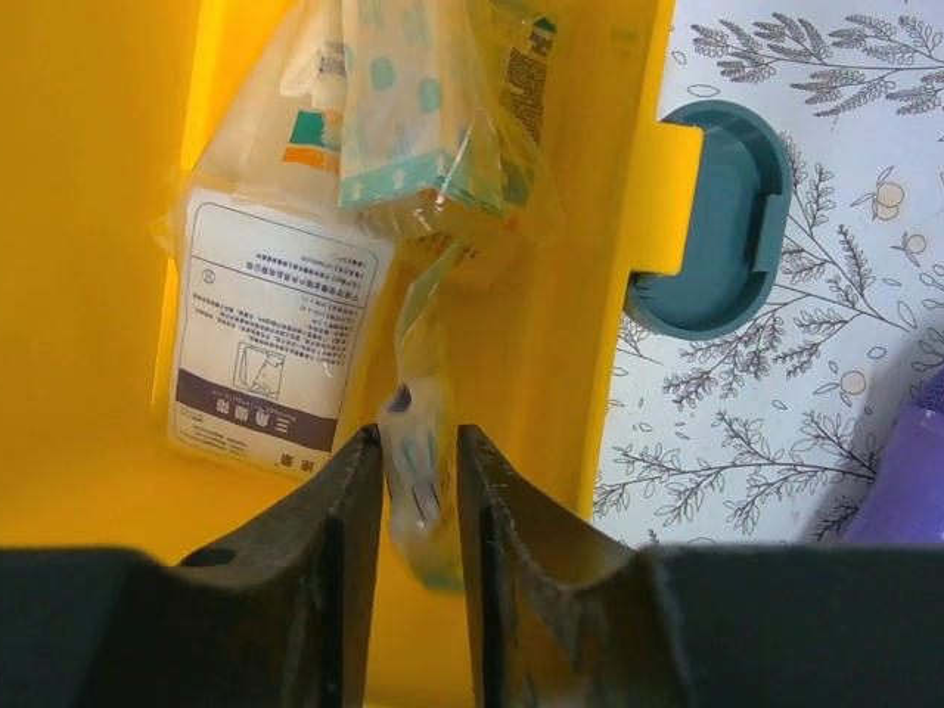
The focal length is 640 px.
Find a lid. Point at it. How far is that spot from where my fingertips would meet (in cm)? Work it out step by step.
Where the fingertips would meet: pixel (418, 439), depth: about 14.9 cm
Lid: pixel (695, 303), depth: about 23.7 cm
Forward = object depth - fingertip depth = 23.7 - 14.9 = 8.8 cm
Right of the fingertips: about 10.3 cm
Down from the fingertips: about -4.0 cm
Distance = sqrt(forward^2 + right^2 + down^2) = sqrt(8.8^2 + 10.3^2 + (-4.0)^2) = 14.1 cm
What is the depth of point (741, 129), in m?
0.227
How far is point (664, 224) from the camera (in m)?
0.122
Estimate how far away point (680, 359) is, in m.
0.241
